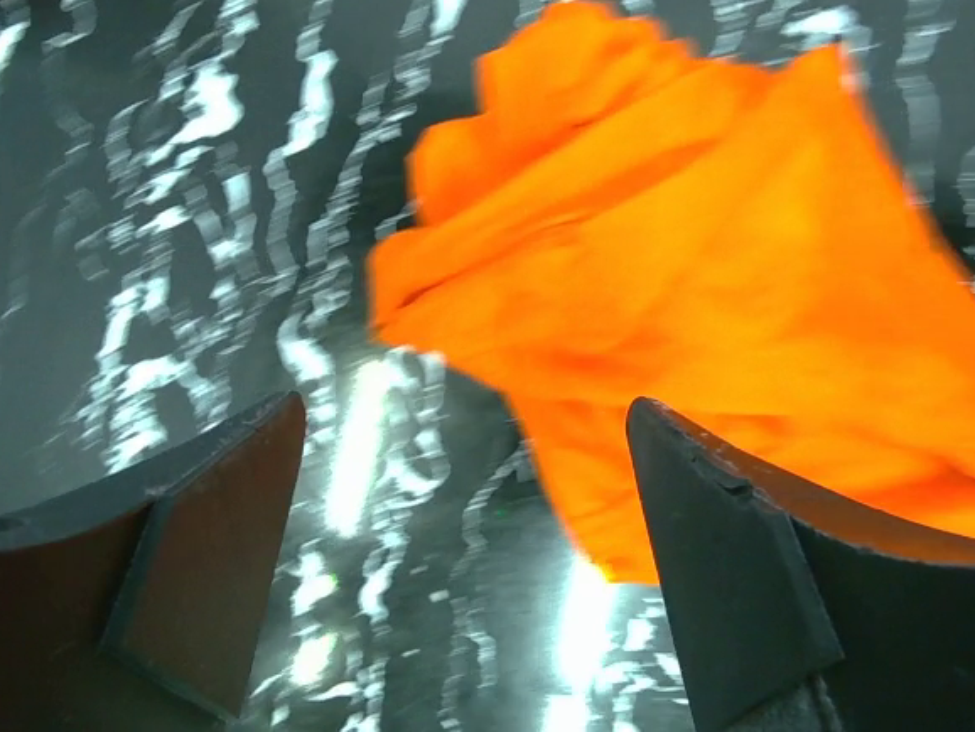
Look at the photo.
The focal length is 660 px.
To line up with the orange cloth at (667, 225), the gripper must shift right.
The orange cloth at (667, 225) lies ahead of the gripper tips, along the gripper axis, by 11 cm.
